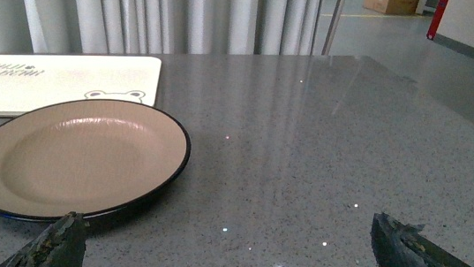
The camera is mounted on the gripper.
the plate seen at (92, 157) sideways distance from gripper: left 12.4 cm
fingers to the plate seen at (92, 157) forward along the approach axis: 26.7 cm
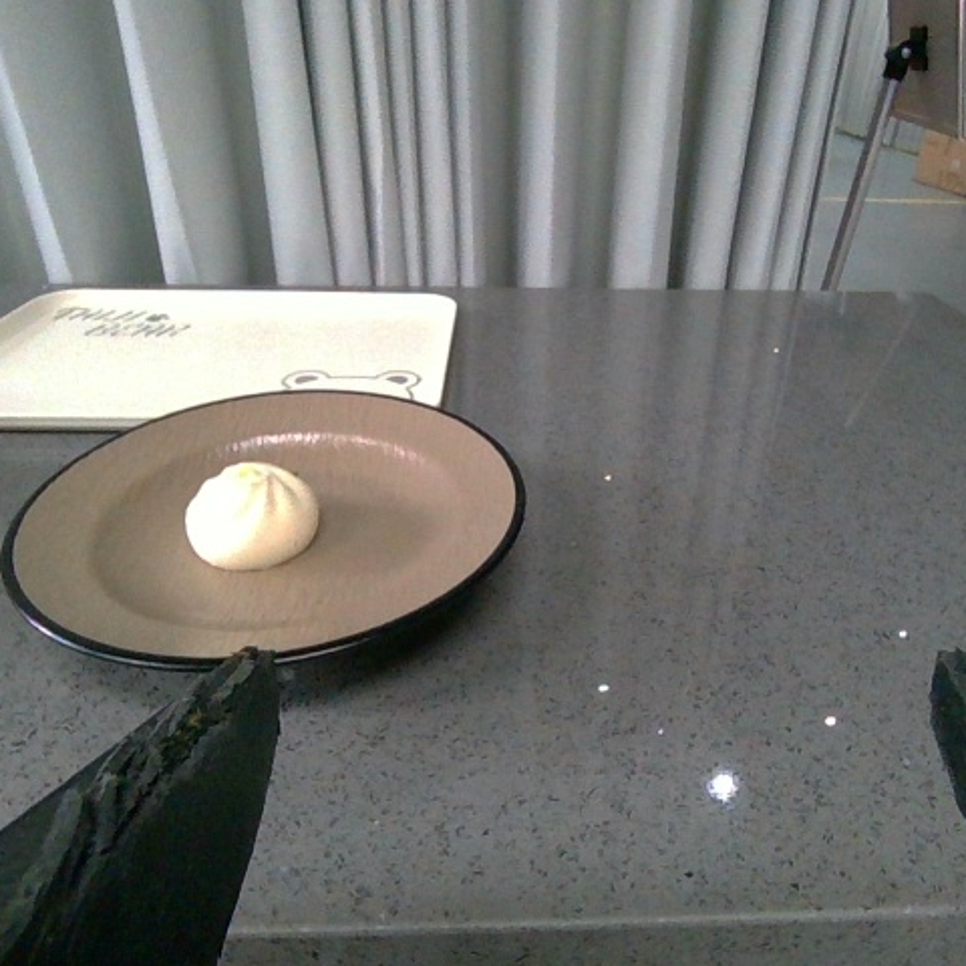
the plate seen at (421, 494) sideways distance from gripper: left 6.0 cm
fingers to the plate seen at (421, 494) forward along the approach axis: 27.9 cm
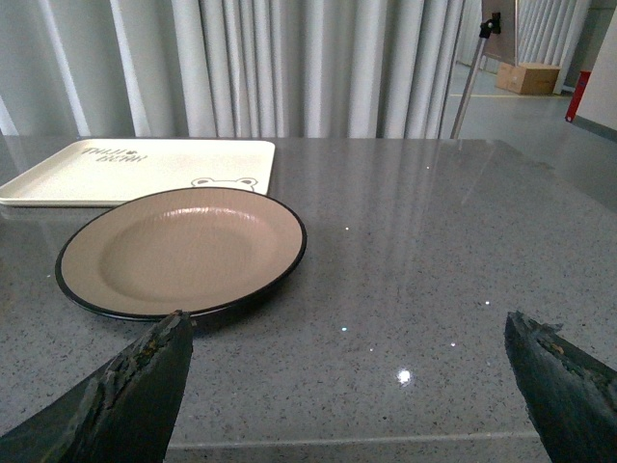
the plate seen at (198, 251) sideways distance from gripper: left 12.6 cm
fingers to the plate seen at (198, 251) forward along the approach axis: 26.6 cm
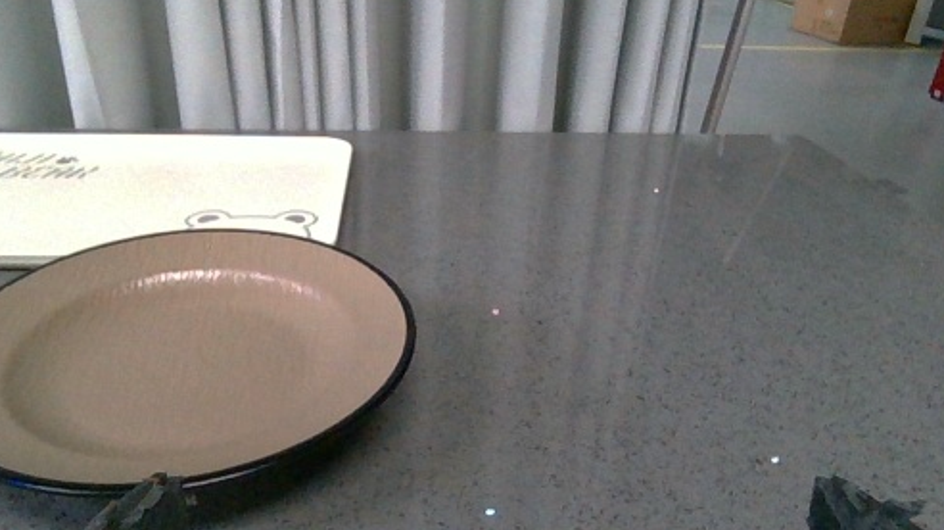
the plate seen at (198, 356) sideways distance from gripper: left 12.6 cm
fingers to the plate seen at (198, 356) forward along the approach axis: 26.7 cm
